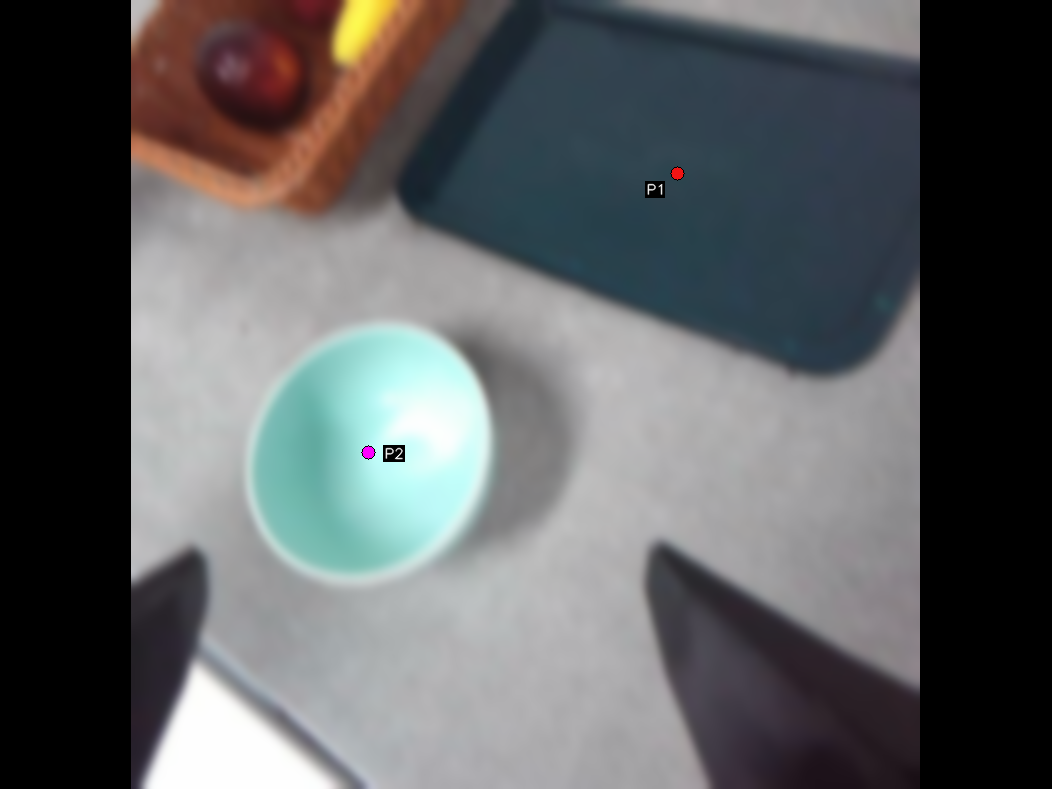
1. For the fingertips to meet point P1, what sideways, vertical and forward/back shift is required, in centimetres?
Right: 12.8cm / up: 3.9cm / forward: 29.0cm.
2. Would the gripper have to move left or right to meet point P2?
Left.
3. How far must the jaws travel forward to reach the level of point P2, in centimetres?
Approx. 24.6cm.
